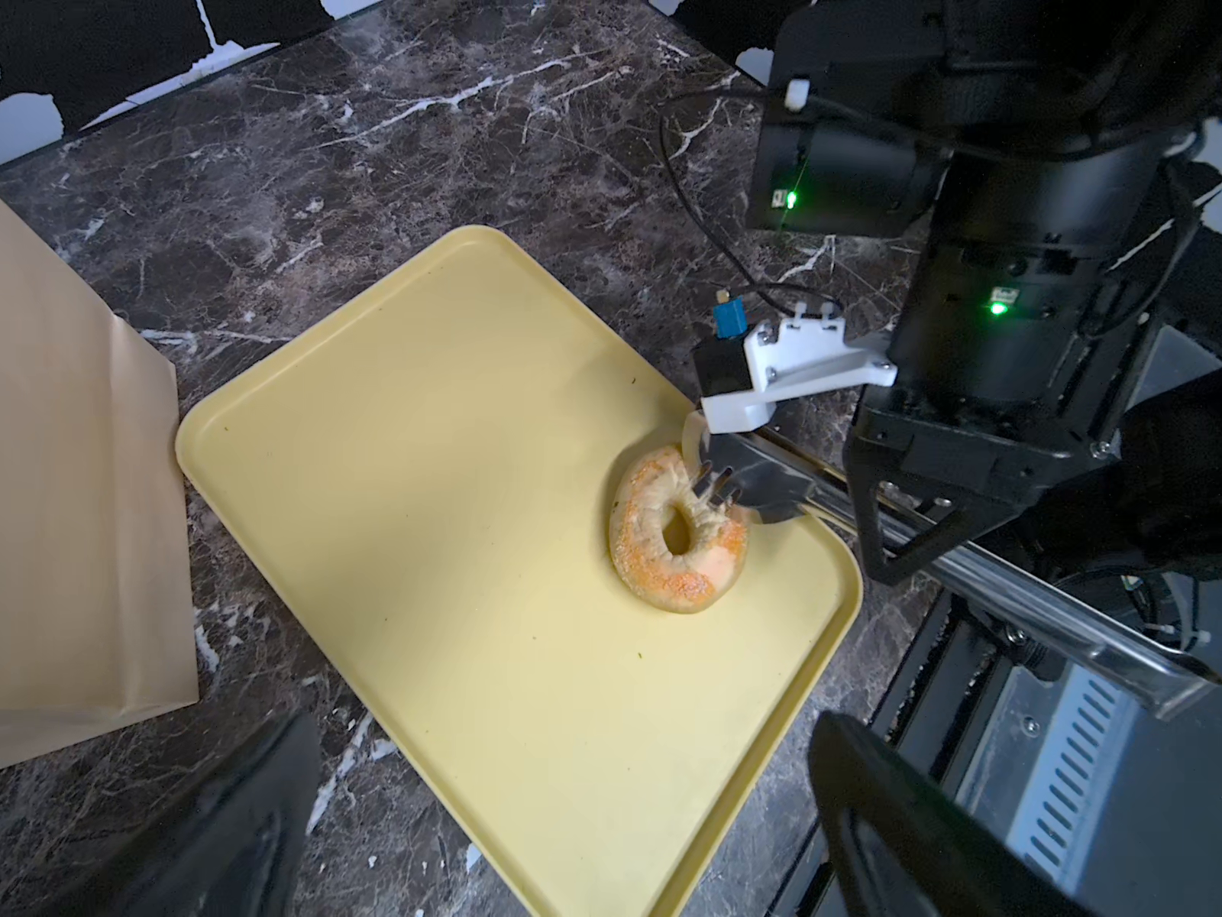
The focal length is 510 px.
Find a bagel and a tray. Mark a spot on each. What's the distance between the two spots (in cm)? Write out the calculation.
Bagel: pixel (682, 581), depth ≈ 31.1 cm
Tray: pixel (407, 463), depth ≈ 34.1 cm
Difference across the image ≈ 18.7 cm
Depth difference = 34.1 - 31.1 = 3.0 cm
Distance = sqrt(difference across the image^2 + depth difference^2) = sqrt(18.7^2 + 3.0^2) = 18.9 cm
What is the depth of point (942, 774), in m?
0.317
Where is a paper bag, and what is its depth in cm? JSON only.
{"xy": [15, 571], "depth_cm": 19.5}
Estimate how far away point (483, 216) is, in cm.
43.8
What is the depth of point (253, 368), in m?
0.339
